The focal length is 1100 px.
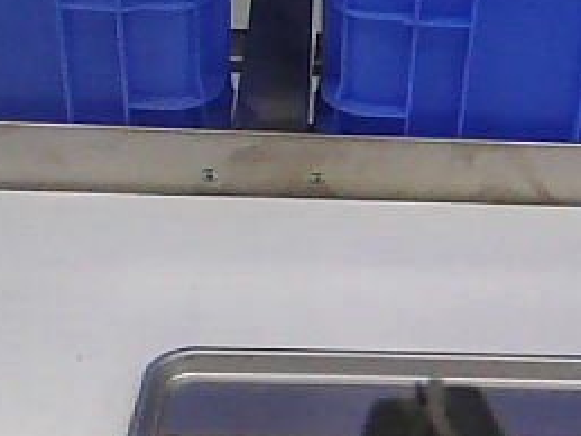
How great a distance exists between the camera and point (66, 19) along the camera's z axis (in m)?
0.556

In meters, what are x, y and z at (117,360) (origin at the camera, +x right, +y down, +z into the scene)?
(-0.069, 0.057, 0.460)

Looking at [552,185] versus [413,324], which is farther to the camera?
[552,185]

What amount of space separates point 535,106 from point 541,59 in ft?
0.093

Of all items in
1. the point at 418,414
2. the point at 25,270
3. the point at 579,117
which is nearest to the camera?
the point at 418,414

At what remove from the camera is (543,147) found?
578 mm

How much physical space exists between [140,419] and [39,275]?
0.126 m

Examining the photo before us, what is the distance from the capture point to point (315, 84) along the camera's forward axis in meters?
0.630

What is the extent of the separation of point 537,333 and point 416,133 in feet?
0.498

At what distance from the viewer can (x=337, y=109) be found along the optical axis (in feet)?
1.918

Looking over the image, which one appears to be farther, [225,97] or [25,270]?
[225,97]

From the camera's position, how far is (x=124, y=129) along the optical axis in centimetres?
58.1

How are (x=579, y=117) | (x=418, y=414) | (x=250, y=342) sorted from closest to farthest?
(x=418, y=414) → (x=250, y=342) → (x=579, y=117)

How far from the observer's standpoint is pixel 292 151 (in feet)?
1.917

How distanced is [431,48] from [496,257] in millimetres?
112

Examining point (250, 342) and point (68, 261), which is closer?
point (250, 342)

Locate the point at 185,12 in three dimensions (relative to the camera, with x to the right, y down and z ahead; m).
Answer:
(-0.052, -0.102, 0.552)

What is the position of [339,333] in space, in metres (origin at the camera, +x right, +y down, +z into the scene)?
(0.021, 0.050, 0.478)

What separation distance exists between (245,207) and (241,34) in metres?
0.151

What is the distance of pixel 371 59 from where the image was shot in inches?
22.25

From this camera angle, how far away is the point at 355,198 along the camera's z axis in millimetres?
596

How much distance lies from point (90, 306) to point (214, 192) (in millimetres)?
123

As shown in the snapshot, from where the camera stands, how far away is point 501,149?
57.9cm
